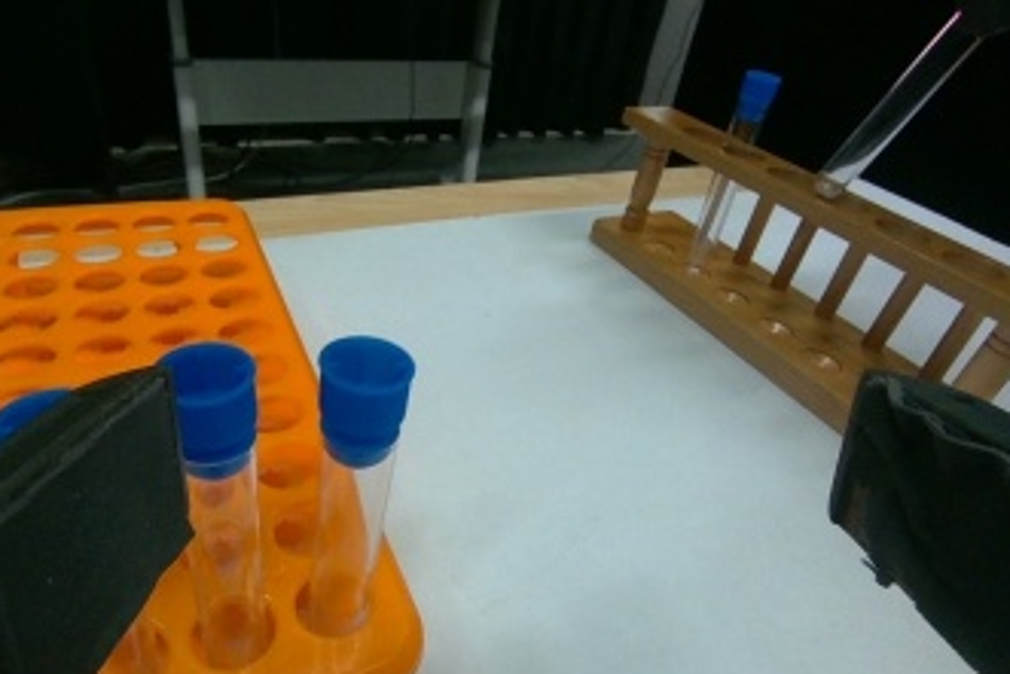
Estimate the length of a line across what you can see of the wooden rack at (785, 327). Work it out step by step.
True size: about 21.8 cm
Edges: (625, 206), (1003, 385)
Size in the image = sqrt((1003 - 625)^2 + (385 - 206)^2) = 418 px
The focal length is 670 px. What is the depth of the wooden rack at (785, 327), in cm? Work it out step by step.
Depth = focal length * true size / size in the image = 670 * 21.8 / 418 = 34.9 cm
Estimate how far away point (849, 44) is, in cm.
113.0
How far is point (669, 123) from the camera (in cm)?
37.0
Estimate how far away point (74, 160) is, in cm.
151.3
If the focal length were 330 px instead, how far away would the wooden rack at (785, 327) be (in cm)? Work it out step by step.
Depth = focal length * true size / size in the image = 330 * 21.8 / 418 = 17.2 cm
